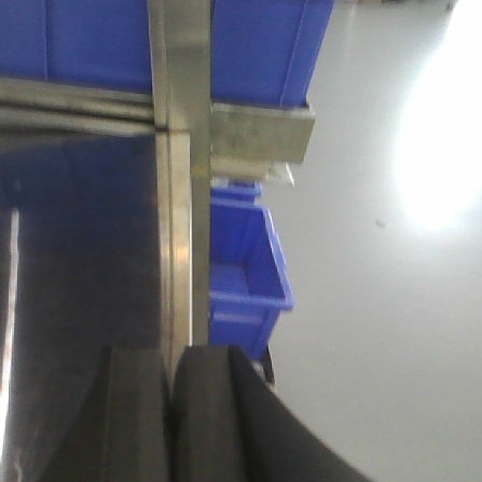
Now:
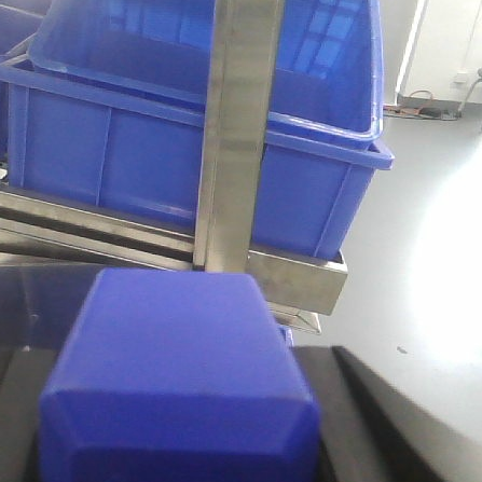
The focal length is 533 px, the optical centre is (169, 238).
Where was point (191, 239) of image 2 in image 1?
[150, 105]
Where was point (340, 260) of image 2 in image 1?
[306, 106]
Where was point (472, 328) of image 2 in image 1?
[448, 197]
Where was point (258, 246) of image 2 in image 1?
[221, 103]
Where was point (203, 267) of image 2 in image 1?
[166, 130]
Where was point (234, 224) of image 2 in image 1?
[191, 74]
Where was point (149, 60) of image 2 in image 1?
out of view
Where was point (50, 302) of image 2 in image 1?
[9, 175]
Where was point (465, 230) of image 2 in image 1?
[436, 106]
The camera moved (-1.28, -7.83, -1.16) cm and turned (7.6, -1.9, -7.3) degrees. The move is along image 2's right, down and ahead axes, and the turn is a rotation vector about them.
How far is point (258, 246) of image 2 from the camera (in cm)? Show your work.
Match in image 1: (221, 103)
Lens distortion: small
Corrected for the turn = (221, 103) rotated by (-7.6, 1.9, 7.3) degrees = (249, 184)
Disparity in y = 184 - 246 = -62 px
Pixels from centre = 184 - 238 = -54 px
Depth = (focal length * move down - pixels from centre * move ahead) / disparity = (533 * (-7.83) - (-54) * (-1.16)) / (-62) = (-4173.39 - 62.64) / (-62) = -4236.03 / (-62) = 68.3 cm
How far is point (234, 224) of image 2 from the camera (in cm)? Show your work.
Match in image 1: (191, 74)
Lens distortion: small
Corrected for the turn = (191, 74) rotated by (-7.6, 1.9, 7.3) degrees = (223, 153)
Disparity in y = 153 - 224 = -71 px
Pixels from centre = 153 - 238 = -85 px
Depth = (focal length * move down - pixels from centre * move ahead) / disparity = (533 * (-7.83) - (-85) * (-1.16)) / (-71) = (-4173.39 - 98.6) / (-71) = -4271.99 / (-71) = 60.2 cm
